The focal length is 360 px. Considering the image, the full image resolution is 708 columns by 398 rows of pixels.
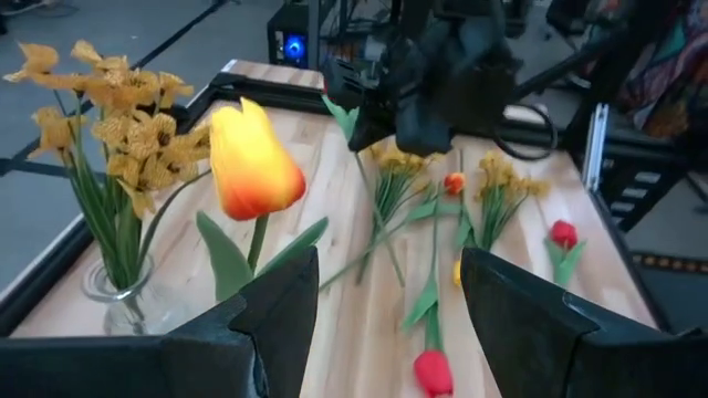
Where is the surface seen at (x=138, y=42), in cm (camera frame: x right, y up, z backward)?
(-171.3, 125.3, -277.4)

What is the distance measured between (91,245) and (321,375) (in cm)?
33.6

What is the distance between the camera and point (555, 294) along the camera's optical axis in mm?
73

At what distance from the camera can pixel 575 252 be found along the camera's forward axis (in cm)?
50.0

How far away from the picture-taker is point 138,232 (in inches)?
10.41

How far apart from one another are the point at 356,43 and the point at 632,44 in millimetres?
2239

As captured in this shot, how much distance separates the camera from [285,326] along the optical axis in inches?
2.89

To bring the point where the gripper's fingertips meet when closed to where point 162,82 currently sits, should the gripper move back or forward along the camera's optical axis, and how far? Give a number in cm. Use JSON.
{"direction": "forward", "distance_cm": 12.7}

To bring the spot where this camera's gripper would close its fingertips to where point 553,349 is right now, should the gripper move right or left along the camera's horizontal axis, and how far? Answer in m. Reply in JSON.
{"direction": "right", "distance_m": 0.025}

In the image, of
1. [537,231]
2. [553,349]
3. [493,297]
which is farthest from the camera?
[537,231]

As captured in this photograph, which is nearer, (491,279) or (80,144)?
(491,279)

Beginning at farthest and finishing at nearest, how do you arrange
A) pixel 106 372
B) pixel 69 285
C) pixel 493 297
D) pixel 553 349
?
pixel 69 285
pixel 493 297
pixel 553 349
pixel 106 372

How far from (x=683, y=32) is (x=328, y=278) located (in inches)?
116.29

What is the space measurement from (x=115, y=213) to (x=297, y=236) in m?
0.272

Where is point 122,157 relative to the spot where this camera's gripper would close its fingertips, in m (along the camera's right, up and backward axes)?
(-0.147, 0.045, -0.097)

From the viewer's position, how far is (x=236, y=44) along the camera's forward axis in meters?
2.914

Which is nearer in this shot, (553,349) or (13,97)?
(553,349)

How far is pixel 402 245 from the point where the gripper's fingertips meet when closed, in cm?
40.1

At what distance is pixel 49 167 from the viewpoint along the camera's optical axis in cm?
173.9

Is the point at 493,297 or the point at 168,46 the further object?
the point at 168,46

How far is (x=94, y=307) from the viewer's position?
0.395m

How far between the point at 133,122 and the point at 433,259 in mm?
372

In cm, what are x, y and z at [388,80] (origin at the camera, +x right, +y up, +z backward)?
(3.1, 12.4, -36.2)

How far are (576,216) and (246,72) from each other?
74.5 cm

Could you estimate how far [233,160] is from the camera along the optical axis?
126 mm

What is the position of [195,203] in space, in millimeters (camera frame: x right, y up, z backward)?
(-238, -2, -523)

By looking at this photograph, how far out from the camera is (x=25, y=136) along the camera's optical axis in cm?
189.0
